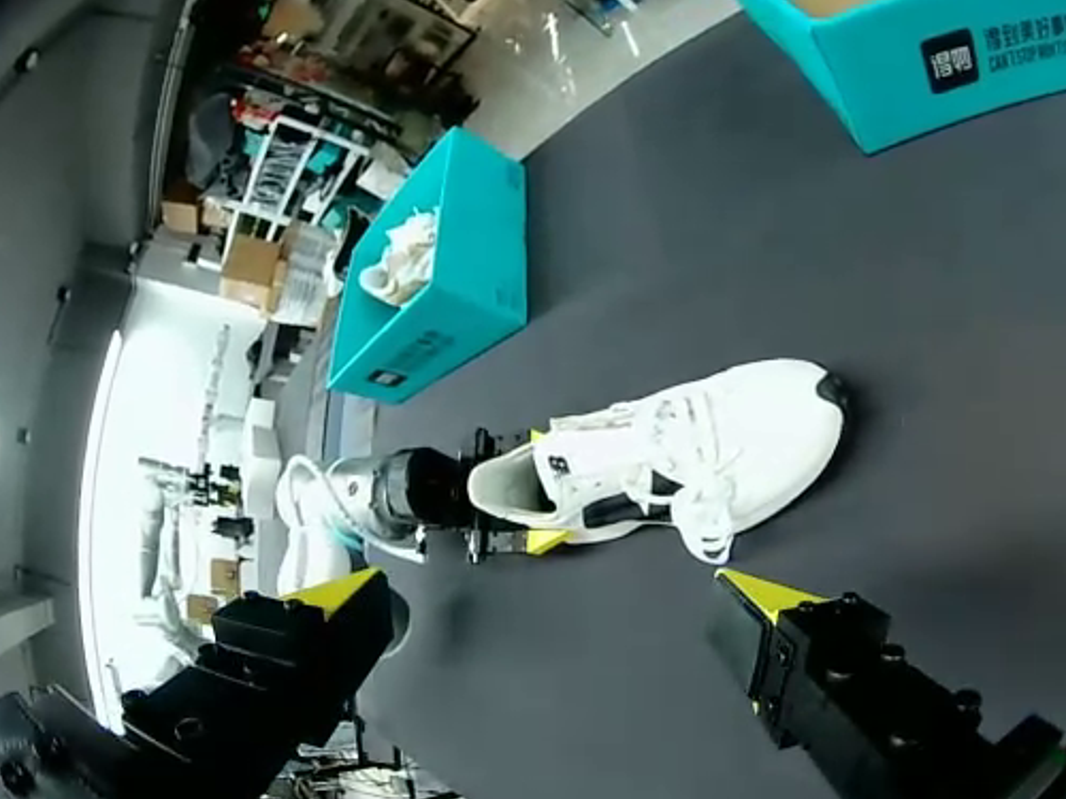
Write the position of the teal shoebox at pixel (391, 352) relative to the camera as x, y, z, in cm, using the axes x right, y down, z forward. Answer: (-22.4, -8.5, 59.2)
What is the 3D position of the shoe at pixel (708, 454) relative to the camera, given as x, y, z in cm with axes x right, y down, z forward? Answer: (9.8, 2.6, 26.9)
